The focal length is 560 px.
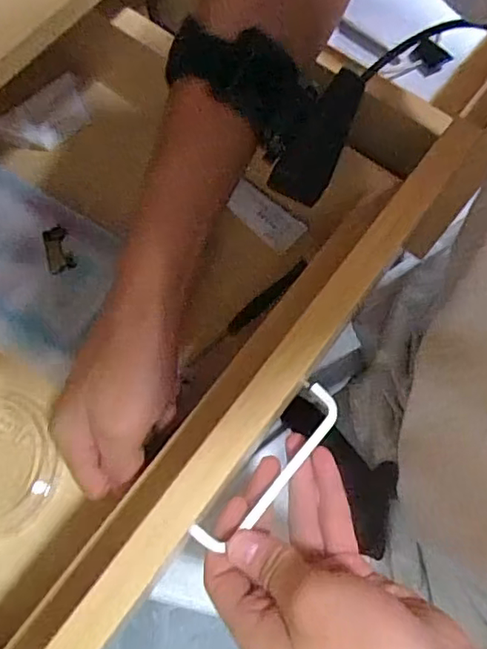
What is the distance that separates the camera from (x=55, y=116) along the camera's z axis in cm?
42.4

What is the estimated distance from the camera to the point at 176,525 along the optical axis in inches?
9.04

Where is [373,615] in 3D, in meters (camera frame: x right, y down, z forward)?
(0.055, 0.121, 0.245)

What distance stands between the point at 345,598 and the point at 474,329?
0.487ft

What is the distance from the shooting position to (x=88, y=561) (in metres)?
0.262

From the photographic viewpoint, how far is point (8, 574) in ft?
1.097

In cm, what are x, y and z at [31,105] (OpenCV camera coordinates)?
(-16.4, -17.0, 42.6)

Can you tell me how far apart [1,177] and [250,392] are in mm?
265

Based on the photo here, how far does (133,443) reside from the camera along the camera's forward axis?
269mm

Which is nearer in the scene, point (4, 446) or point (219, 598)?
point (219, 598)

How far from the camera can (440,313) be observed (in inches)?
13.30

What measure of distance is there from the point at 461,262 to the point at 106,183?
9.70 inches

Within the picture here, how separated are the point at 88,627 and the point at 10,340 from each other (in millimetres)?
207

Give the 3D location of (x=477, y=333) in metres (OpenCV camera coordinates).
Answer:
(0.124, 0.004, 0.299)

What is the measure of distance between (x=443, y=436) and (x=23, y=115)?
0.367 meters

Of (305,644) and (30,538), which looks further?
(30,538)

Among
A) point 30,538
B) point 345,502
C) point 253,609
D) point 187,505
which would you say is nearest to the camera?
point 187,505

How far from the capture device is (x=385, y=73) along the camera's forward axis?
0.449 meters

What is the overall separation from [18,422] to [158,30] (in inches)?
10.43

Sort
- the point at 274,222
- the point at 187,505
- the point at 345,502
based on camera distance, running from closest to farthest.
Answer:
the point at 187,505 < the point at 345,502 < the point at 274,222

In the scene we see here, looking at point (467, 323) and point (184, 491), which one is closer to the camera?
point (184, 491)

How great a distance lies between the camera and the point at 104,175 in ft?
1.322

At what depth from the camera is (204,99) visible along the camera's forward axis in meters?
0.259
